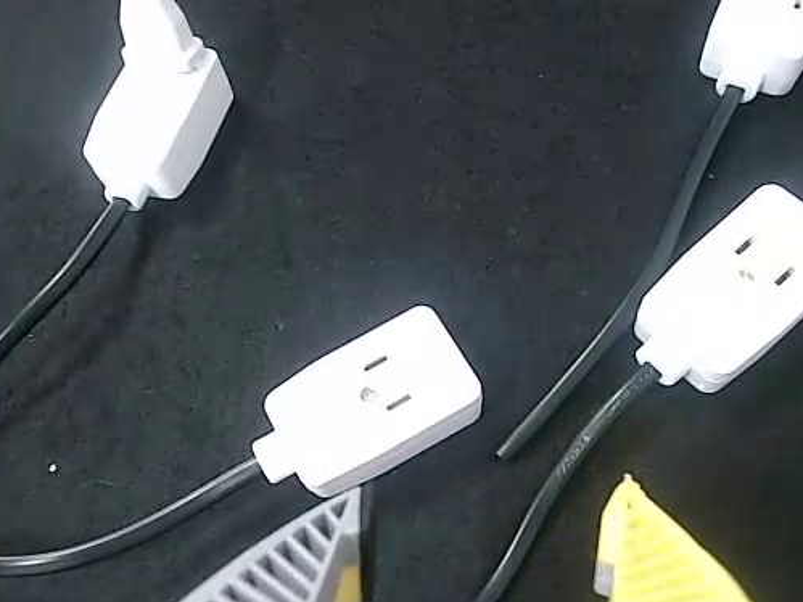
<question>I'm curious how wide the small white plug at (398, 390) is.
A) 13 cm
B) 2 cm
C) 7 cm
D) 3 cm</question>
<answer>D</answer>
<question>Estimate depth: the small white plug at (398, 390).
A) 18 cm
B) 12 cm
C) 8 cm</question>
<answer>A</answer>
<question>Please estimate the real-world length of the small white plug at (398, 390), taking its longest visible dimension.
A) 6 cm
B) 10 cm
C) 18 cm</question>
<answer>A</answer>
